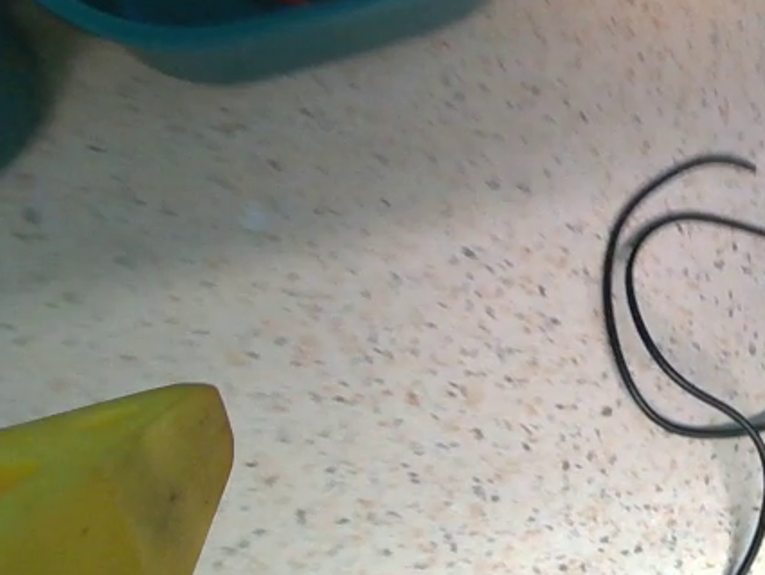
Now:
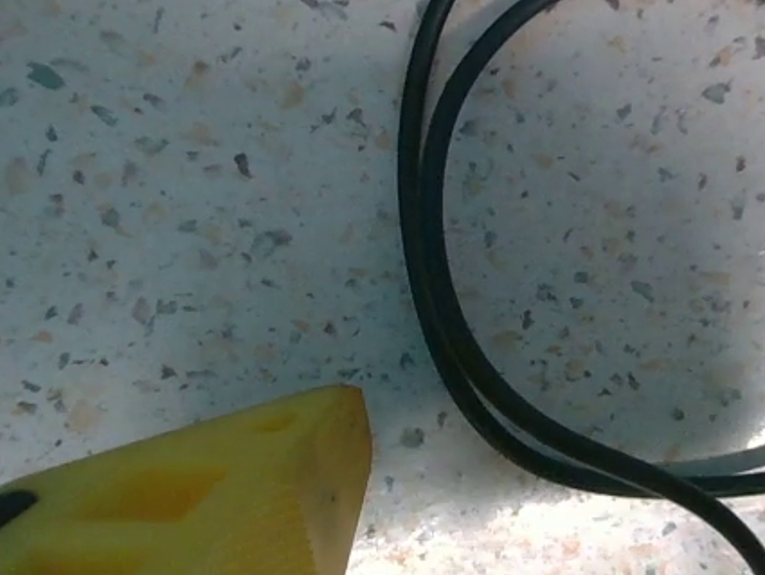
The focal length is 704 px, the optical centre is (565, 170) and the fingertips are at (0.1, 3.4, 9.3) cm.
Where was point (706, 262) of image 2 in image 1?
[720, 334]
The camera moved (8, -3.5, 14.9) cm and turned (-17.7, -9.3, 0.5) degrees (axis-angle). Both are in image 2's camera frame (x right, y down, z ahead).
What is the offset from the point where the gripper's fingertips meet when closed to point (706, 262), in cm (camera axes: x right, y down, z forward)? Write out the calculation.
Match in image 1: (720, 334)
Lens distortion: small
With the camera's turn undone = (720, 334) rotated by (17.7, 9.3, -0.5) degrees = (841, 114)
Shift in y = 114 - 262 = -148 px
Pixels from centre = 114 - 170 = -56 px
Depth = (focal length * move down - pixels from centre * move ahead) / shift = (704 * (-3.5) - (-56) * 14.9) / (-148) = (-2464 - (-834.4)) / (-148) = -1629.6 / (-148) = 11.0 cm
Right of the camera = (x - centre x) * depth / focal length = (706 - 565) * 11.0 / 704 = 2.2 cm
Down from the camera = (y - centre y) * depth / focal length = (262 - 170) * 11.0 / 704 = 1.4 cm
Offset = (right, down, depth) - fingertips = (2.2, 1.4, 11.0) - (0.1, 3.4, 9.3) = (2.1, -2.0, 1.7) cm
Between the fingers? no
